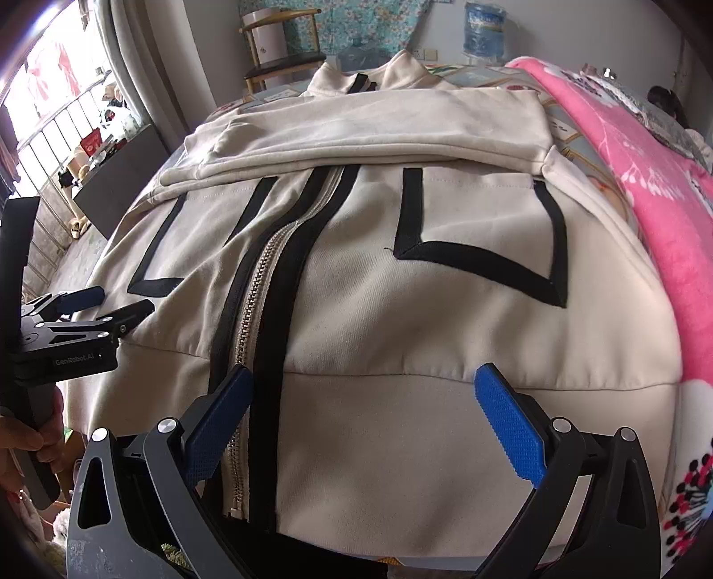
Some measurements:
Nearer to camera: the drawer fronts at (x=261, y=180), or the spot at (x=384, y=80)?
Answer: I don't see any drawer fronts in this image.
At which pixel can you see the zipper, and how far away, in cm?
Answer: (x=257, y=287), 12.6 centimetres
